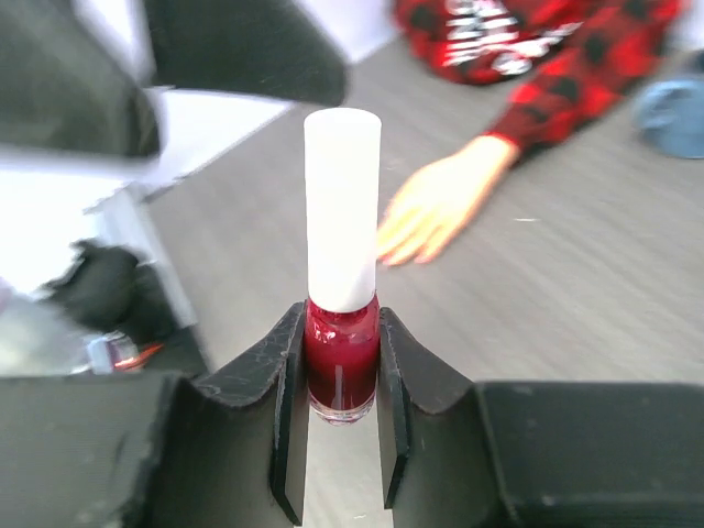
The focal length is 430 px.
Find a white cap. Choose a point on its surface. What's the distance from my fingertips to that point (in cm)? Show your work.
Where the fingertips would meet: pixel (345, 315), depth ≈ 14.9 cm
White cap: pixel (343, 136), depth ≈ 7.9 cm
Forward = object depth − fingertip depth = 7.9 − 14.9 = -7.0 cm
Right of the fingertips ≈ 0.1 cm
Down from the fingertips ≈ -4.1 cm
Straight-line distance = √(forward² + right² + down²) = √((-7.0)² + 0.1² + (-4.1)²) = 8.1 cm
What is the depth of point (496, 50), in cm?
58.9
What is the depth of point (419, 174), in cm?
51.0
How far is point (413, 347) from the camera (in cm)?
10.3
